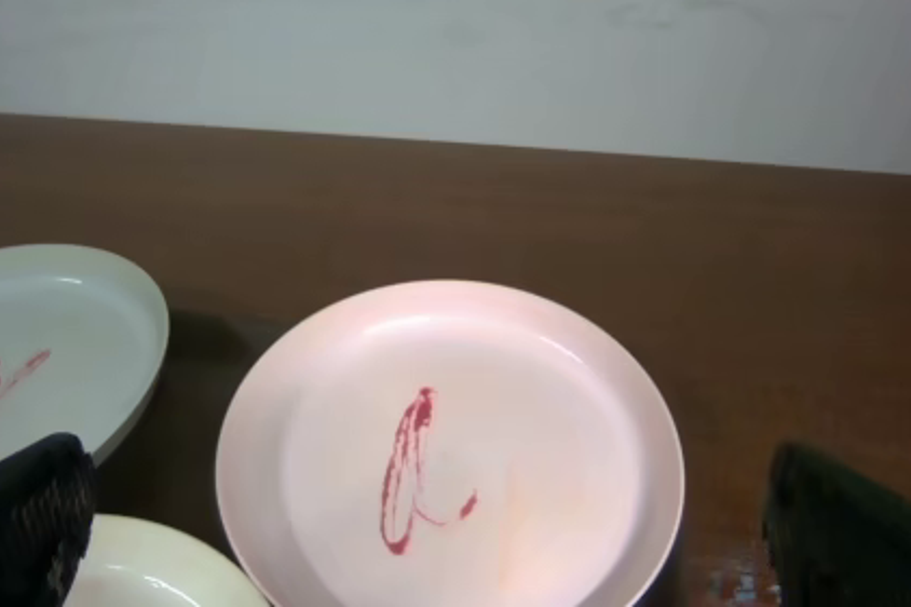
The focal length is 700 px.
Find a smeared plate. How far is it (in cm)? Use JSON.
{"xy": [452, 463], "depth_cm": 31.4}
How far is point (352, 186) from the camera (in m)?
0.576
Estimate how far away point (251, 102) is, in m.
0.662
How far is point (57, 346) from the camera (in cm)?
37.4
